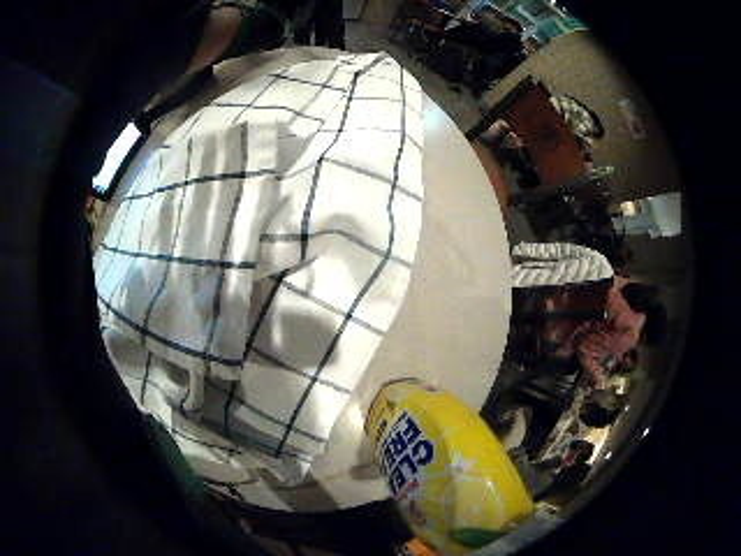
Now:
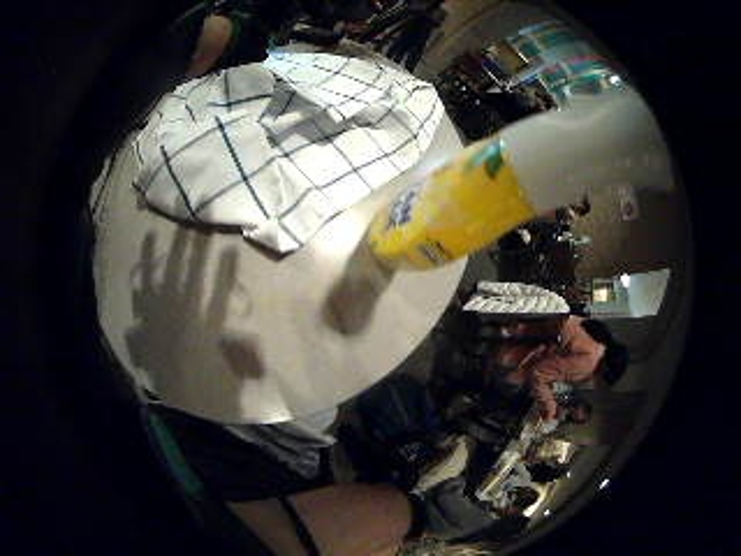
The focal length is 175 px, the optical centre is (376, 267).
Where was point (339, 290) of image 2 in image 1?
[360, 470]
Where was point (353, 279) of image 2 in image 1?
[369, 462]
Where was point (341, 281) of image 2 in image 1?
[359, 466]
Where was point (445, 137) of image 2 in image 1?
[446, 155]
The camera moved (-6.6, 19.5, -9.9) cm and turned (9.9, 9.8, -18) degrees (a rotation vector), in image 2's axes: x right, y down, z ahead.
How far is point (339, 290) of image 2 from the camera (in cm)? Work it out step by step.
Match in image 1: (360, 470)
Lens distortion: too large to triangulate
Estimated depth ≈ 16.3 cm
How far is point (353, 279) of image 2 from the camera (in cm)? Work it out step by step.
Match in image 1: (369, 462)
Lens distortion: too large to triangulate
Estimated depth ≈ 17.1 cm
